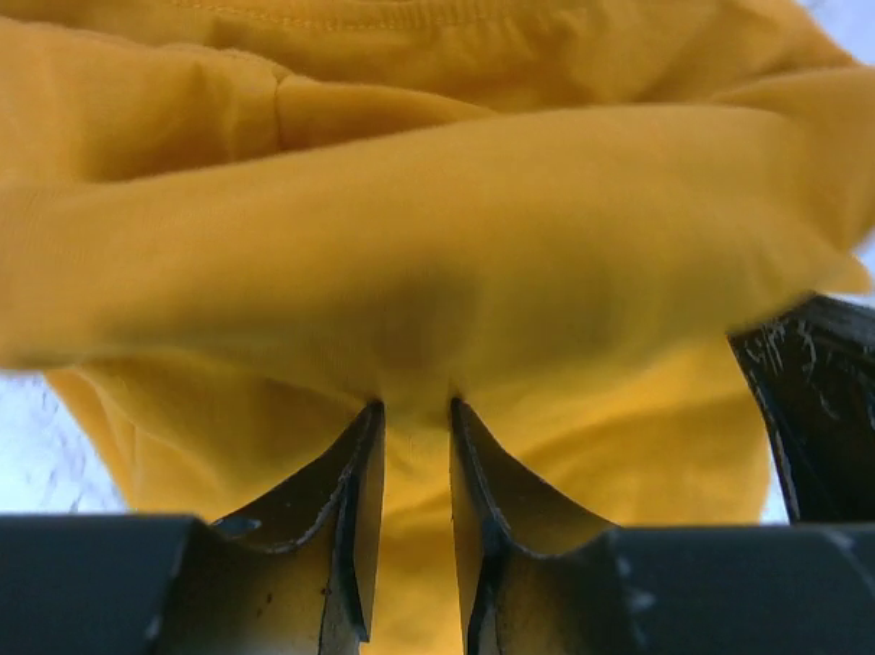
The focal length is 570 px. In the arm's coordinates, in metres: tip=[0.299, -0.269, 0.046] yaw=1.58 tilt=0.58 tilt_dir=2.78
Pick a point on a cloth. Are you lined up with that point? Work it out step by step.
Cloth: at (260, 217)
Going straight down, the gripper lands at: (414, 419)
Error right in the image: about -0.033 m
Error up in the image: about 0.056 m
Image right, in the arm's axes = (cos(yaw), sin(yaw)) = (cos(1.58), sin(1.58)) = (-0.009, 1.000)
Image up, in the arm's axes = (-sin(yaw), cos(yaw)) = (-1.000, -0.009)
Move = error right * image right + error up * image up = -0.033 * (-0.009, 1.000) + 0.056 * (-1.000, -0.009) = (-0.056, -0.034) m
Goal = tip + move = (0.299, -0.269) + (-0.056, -0.034) = (0.243, -0.303) m
Distance to move = sqrt((-0.056)^2 + (-0.034)^2) = 0.066 m
Lined up (within 0.02 m)? 0.066 >= 0.02, so no
